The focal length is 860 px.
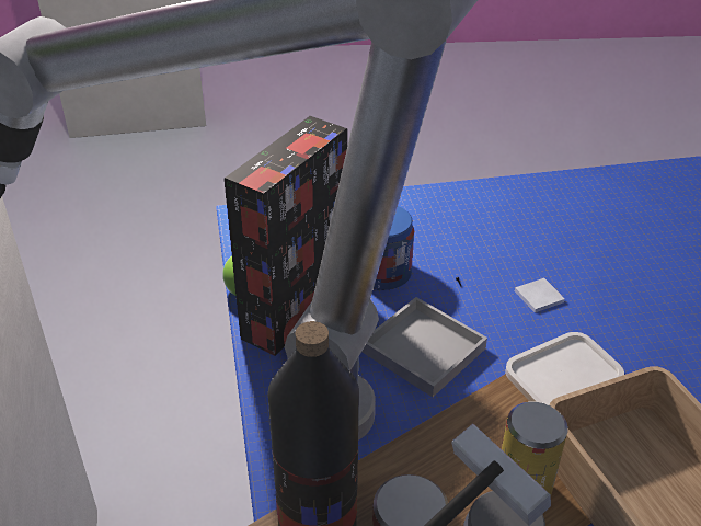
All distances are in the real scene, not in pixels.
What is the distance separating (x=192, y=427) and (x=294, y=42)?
1519mm

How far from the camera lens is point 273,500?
1010 mm

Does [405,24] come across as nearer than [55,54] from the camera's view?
Yes

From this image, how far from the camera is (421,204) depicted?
1.470 m

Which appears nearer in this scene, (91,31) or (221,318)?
(91,31)

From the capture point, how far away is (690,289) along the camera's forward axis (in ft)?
4.280

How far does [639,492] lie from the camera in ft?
3.333

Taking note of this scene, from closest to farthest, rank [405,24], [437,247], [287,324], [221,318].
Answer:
[405,24] → [287,324] → [437,247] → [221,318]

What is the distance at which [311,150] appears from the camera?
1090 mm

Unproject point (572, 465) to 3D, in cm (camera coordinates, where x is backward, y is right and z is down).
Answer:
(-99.7, 25.7, 23.4)

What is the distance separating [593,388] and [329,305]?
352mm

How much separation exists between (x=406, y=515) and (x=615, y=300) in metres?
0.520

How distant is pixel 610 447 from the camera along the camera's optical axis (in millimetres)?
1067

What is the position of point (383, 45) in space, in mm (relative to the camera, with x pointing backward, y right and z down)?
(-711, 28, -179)

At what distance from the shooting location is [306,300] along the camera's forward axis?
1.210m

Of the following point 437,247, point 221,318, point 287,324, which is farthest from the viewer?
point 221,318

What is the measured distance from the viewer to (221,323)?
2404mm

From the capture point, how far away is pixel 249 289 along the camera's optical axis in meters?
1.138

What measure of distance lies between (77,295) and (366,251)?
1803mm

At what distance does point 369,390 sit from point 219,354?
4.185ft

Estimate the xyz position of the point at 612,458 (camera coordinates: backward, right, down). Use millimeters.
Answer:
(-1054, 321, 239)

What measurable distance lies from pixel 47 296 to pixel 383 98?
1.966 m
